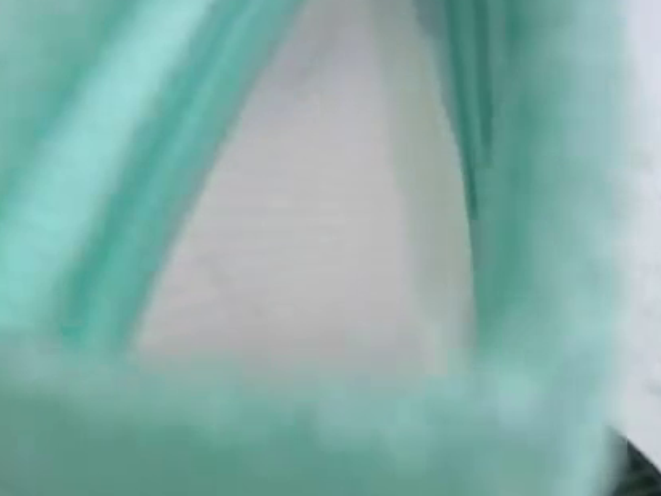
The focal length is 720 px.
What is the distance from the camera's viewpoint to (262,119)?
322 millimetres

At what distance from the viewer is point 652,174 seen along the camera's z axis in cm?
30.8

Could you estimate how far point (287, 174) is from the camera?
0.29m

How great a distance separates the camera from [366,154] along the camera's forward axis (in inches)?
11.67

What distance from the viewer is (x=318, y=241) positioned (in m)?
0.26

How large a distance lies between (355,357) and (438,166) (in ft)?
0.32

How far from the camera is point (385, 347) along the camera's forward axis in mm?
231

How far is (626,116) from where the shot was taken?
1.002 feet

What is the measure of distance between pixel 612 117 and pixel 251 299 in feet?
0.56

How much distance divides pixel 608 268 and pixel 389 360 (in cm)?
8.1

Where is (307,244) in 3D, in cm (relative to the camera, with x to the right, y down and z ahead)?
(-0.8, -0.1, 26.1)

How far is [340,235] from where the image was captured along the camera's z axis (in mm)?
263

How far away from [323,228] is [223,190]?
0.05m

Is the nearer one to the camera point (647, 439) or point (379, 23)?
point (647, 439)

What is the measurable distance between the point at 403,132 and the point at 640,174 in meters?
0.10

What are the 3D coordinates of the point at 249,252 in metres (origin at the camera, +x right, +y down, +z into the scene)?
(-0.029, 0.002, 0.261)

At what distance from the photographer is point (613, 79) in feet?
1.05

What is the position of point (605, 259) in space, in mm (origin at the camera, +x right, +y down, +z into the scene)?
(93, 4, 242)

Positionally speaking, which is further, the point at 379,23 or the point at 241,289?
the point at 379,23
